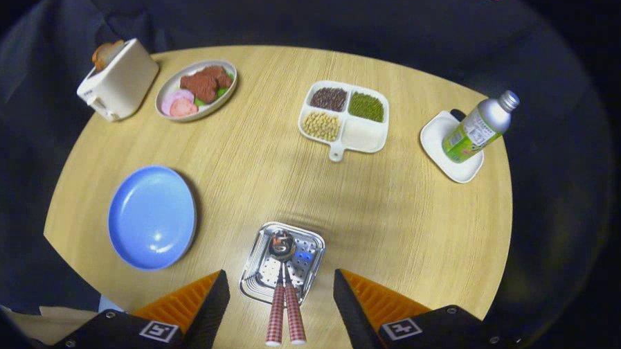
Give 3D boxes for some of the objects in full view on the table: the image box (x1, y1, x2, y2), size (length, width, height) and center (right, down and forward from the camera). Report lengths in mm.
1. white divided dish: [298, 80, 389, 162]; [167, 150, 17]; [60, -101, 378] mm

